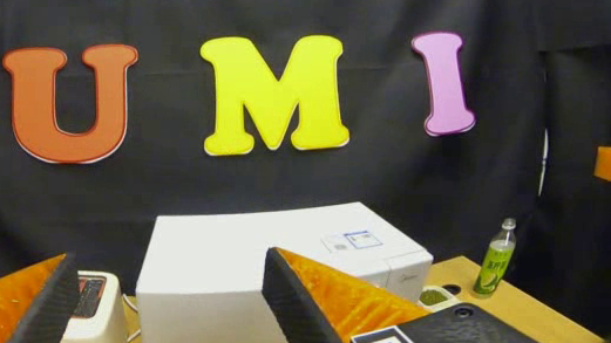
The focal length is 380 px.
1. Find the distance between point (486, 146) and the camera. No need to be exact. Answer in a sentence.
Point (486, 146) sits 100 centimetres from the camera.
2. I'd like the distance from the camera to the white microwave oven seen at (238, 302). No need to be exact. Answer in a sentence.
The distance from the camera to the white microwave oven seen at (238, 302) is 43 centimetres.
3. farther from camera: point (82, 219) or point (340, 5)? Answer in a sentence.
Of point (82, 219) and point (340, 5), the one farther from the camera is point (340, 5).
4. Tell me the distance between the camera and point (126, 146). No need to be exact. Answer in a sentence.
The distance between the camera and point (126, 146) comes out to 71 centimetres.
5. In this photo, does point (185, 101) lie less than 200 centimetres from the point the shot was taken from?
yes
